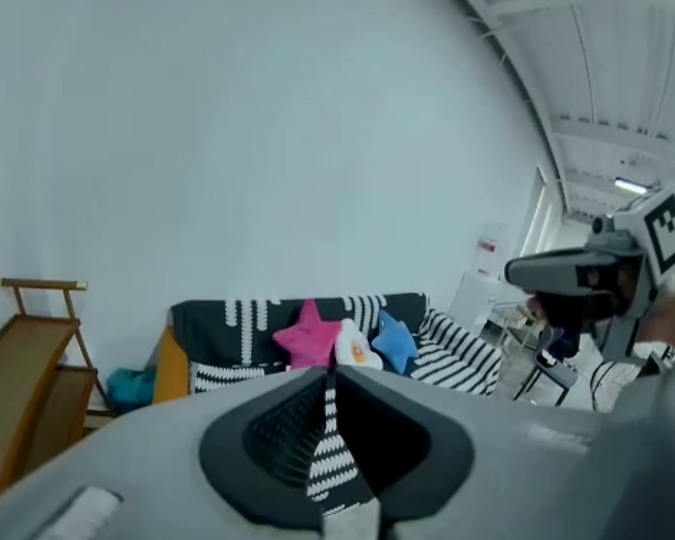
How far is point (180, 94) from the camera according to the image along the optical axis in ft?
1.688

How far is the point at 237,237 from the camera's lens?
812 millimetres

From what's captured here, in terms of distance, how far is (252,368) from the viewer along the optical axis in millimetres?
913

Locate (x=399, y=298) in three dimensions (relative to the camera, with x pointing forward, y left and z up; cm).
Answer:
(141.9, -41.7, -18.9)

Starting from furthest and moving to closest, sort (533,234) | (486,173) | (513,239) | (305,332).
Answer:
1. (533,234)
2. (513,239)
3. (486,173)
4. (305,332)

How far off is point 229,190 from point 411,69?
1.130m

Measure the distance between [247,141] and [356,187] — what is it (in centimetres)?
52.3

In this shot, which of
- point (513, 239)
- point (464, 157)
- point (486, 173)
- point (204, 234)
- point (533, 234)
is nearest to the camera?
point (204, 234)

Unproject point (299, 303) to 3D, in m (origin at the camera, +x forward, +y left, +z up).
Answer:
(1.042, 0.184, -0.164)

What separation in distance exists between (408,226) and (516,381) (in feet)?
6.893

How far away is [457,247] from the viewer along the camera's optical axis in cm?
160.2

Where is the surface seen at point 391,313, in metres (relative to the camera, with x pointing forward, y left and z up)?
(1.347, -0.340, -0.280)

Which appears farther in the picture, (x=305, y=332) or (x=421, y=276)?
(x=421, y=276)

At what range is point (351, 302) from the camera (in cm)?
120.3

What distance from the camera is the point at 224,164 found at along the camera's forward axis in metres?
0.691

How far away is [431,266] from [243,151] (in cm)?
137.1

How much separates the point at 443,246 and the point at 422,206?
0.418 meters

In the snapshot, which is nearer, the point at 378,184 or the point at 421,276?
the point at 378,184

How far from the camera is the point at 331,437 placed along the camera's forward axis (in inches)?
27.60

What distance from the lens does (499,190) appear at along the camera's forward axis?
5.470ft

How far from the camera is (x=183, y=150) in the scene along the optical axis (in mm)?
601

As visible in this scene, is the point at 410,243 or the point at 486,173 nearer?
the point at 410,243

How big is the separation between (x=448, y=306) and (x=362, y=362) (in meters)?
1.221
